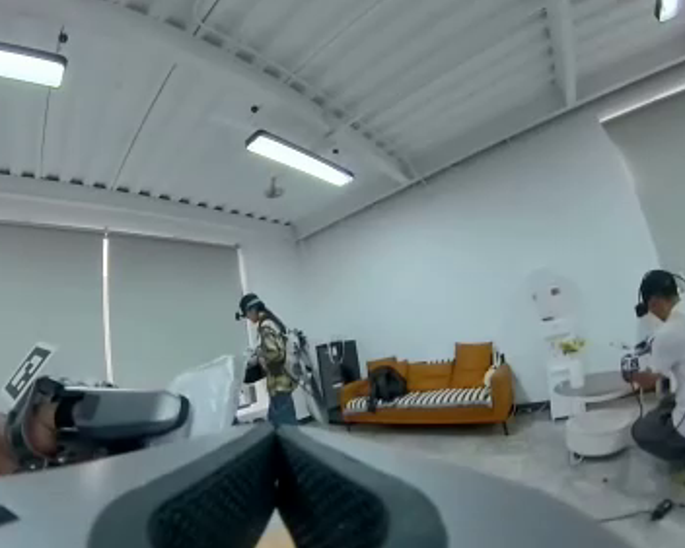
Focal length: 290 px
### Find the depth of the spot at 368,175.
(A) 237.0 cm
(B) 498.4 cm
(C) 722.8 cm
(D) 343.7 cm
(D)

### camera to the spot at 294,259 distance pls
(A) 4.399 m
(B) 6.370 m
(A)

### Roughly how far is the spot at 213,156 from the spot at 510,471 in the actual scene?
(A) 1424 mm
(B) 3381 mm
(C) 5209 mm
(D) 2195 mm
(B)

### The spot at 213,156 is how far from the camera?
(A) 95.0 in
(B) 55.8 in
(A)

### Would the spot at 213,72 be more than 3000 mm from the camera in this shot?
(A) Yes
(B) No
(B)

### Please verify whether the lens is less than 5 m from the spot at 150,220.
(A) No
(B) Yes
(B)

